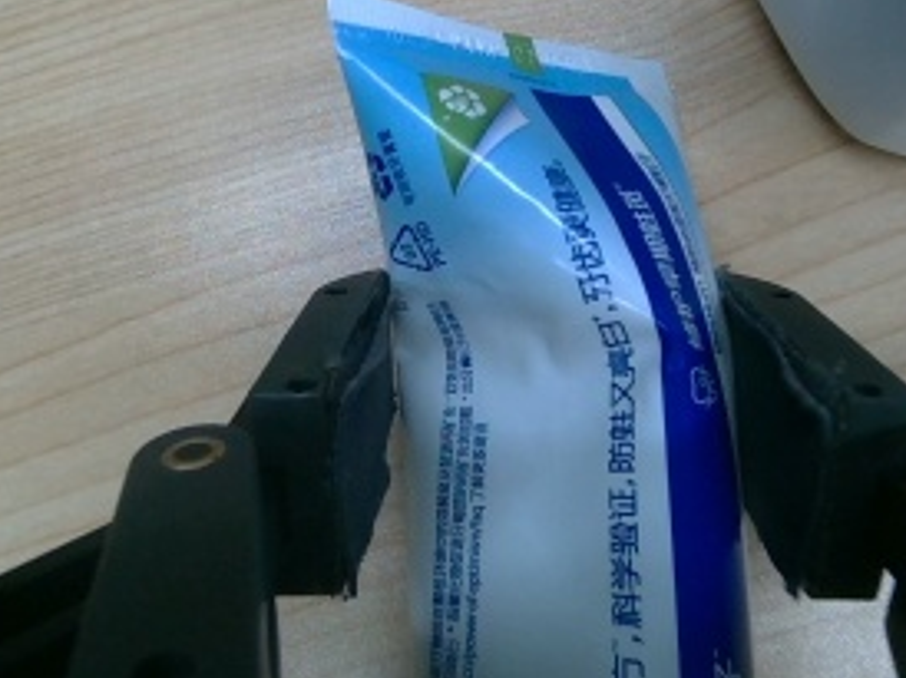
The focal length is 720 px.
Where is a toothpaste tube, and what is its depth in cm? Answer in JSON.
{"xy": [573, 520], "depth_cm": 8.3}
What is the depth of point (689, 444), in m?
0.080
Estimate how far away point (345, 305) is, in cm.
8.7
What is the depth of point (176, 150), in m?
0.130
